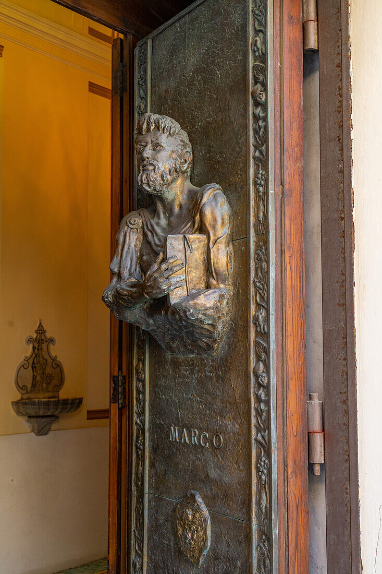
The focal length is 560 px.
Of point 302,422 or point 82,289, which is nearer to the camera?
point 302,422

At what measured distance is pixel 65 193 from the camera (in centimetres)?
424

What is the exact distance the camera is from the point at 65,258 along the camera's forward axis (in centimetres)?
420

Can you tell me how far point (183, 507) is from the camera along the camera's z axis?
1791 millimetres

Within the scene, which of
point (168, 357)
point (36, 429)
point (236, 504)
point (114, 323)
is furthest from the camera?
point (36, 429)

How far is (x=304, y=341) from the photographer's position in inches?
65.3

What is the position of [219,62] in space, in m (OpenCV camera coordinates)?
(0.09, -0.72, 1.82)

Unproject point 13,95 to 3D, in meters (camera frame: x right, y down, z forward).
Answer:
(-1.24, -1.34, 3.94)

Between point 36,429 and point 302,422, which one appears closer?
point 302,422

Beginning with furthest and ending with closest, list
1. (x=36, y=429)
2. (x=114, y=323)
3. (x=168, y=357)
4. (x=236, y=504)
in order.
1. (x=36, y=429)
2. (x=114, y=323)
3. (x=168, y=357)
4. (x=236, y=504)

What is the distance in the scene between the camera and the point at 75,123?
4320 mm

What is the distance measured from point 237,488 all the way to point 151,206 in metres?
0.96

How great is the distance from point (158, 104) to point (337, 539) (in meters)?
1.55

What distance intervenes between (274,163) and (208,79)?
17.5 inches

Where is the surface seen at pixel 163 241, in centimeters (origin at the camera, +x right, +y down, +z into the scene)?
(-9, -15, 182)

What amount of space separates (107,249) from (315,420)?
310cm

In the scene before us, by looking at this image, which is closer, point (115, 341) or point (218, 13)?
point (218, 13)

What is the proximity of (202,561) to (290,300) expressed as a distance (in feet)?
2.73

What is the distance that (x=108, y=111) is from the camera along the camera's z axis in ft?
15.0

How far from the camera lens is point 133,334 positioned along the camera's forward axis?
6.81 ft

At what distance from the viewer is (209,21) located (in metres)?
1.87

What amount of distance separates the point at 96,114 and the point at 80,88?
0.23 meters

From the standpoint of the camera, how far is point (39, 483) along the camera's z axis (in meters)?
3.88
